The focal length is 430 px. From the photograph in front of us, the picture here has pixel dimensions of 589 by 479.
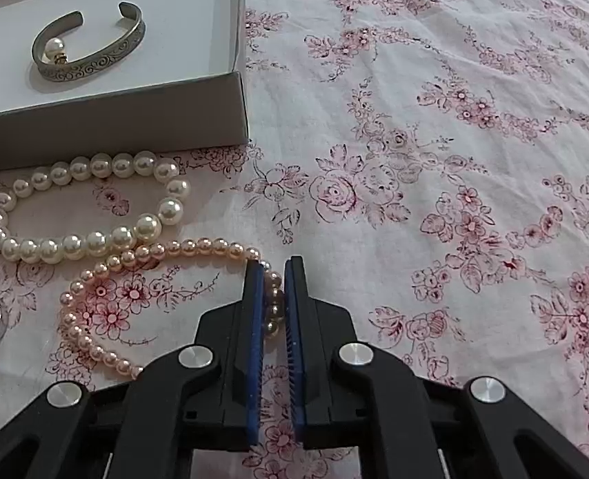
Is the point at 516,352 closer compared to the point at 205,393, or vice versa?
the point at 205,393

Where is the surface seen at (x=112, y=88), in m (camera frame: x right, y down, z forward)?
(-0.087, -0.069, 0.180)

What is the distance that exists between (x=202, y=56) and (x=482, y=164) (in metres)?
0.138

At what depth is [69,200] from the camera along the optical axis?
0.150m

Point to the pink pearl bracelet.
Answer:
(165,254)

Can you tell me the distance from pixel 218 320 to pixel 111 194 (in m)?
0.084

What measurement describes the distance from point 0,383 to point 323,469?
4.17 inches

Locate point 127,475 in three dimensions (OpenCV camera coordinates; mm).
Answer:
(-22, 34, 49)

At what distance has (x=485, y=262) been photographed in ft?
0.437

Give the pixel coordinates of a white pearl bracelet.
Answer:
[100, 168]

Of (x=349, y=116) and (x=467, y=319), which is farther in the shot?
(x=349, y=116)

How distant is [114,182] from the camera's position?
0.154 meters

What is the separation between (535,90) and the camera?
17.5 cm

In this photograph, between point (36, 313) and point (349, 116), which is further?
point (349, 116)

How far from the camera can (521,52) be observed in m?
0.192

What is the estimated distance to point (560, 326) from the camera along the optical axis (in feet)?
0.393

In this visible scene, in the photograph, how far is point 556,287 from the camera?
0.415 feet

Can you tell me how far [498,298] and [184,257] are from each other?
104mm

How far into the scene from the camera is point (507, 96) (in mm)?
173
